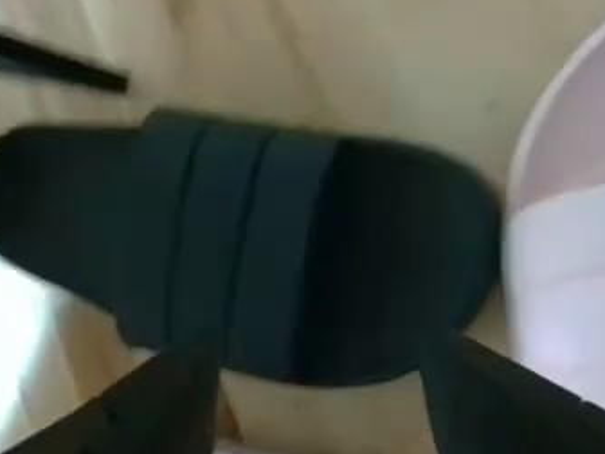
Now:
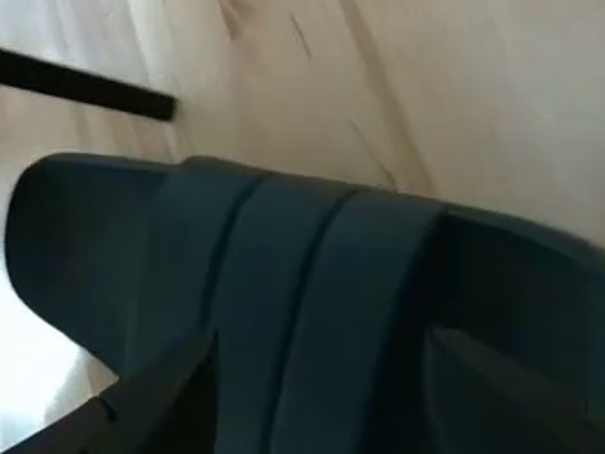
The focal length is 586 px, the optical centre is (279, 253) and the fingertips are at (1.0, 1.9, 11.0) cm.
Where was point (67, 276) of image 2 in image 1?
[44, 230]
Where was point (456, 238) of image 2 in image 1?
[353, 158]
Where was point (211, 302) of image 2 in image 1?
[181, 232]
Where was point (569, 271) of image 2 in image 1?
[432, 174]
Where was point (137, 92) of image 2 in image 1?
[92, 71]
